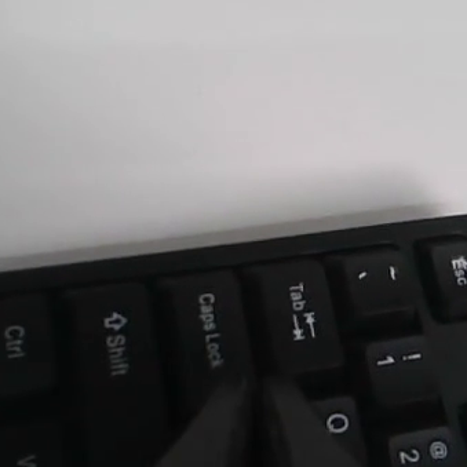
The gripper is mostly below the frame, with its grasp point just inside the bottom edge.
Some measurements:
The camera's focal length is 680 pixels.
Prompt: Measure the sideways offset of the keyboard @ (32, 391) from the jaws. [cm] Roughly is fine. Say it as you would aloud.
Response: left: four centimetres

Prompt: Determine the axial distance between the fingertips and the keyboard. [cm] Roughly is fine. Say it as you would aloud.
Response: one centimetre

